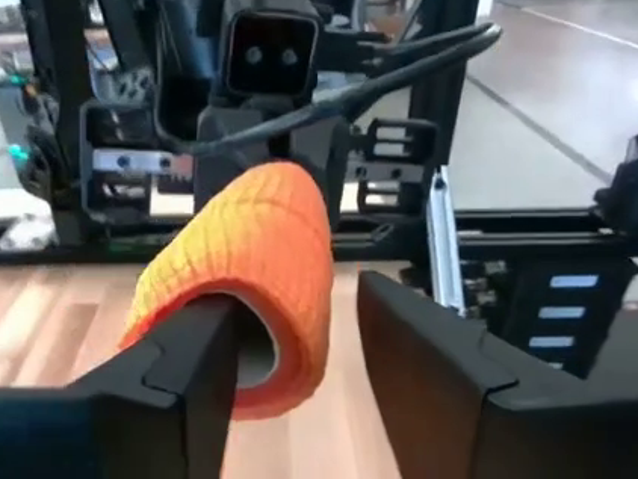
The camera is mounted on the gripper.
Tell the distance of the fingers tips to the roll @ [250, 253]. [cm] 1.6 centimeters
